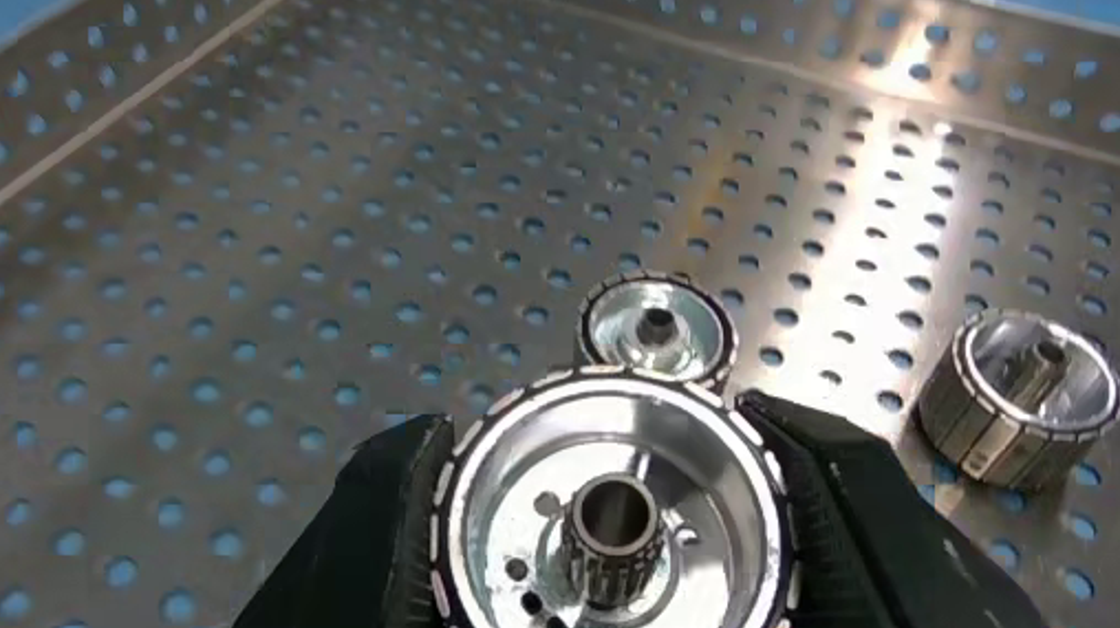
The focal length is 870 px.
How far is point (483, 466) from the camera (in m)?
0.10
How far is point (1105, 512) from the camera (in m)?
0.21
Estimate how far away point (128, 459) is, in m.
0.21
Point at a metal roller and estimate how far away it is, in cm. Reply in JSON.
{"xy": [1019, 397], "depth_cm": 20.3}
